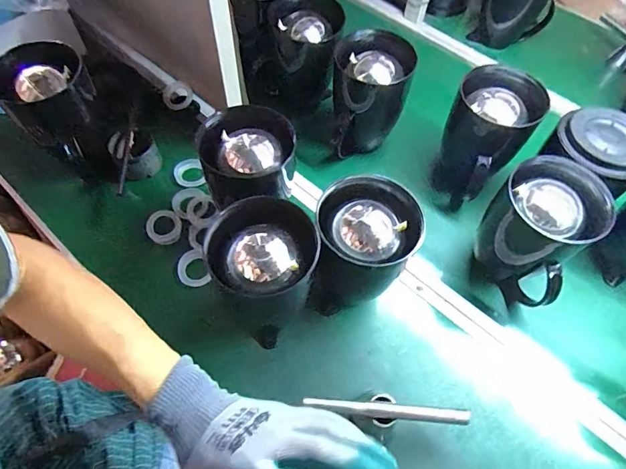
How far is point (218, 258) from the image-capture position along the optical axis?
0.48 metres

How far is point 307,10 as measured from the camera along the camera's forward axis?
71.5 cm

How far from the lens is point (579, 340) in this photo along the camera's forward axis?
0.63 metres

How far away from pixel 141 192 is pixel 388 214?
483 millimetres

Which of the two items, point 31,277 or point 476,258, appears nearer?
point 31,277

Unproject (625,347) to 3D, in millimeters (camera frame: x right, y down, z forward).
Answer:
(480, 174, 631)

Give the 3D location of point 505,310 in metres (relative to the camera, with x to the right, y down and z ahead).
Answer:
(0.302, 0.119, 0.645)

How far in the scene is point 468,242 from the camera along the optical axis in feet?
2.29

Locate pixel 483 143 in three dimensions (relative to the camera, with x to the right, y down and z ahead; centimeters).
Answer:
(26.3, -14.1, 63.2)

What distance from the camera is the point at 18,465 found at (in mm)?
394

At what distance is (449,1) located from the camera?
3.251 feet

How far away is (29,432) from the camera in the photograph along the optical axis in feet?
1.40

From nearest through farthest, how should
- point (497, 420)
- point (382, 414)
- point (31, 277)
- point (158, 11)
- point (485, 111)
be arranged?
point (31, 277) → point (382, 414) → point (497, 420) → point (485, 111) → point (158, 11)

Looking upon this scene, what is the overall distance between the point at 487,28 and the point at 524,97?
1.414ft

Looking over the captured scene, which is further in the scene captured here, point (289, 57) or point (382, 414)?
point (289, 57)

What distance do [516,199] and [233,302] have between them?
1.374 feet

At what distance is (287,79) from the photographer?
802 millimetres

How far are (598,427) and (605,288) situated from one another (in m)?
0.21

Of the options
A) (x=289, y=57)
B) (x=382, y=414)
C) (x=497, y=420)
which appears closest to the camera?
(x=382, y=414)

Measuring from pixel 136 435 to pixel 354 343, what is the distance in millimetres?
299

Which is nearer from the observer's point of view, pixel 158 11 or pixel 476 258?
pixel 476 258

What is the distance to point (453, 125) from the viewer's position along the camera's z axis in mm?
662

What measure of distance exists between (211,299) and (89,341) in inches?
10.75
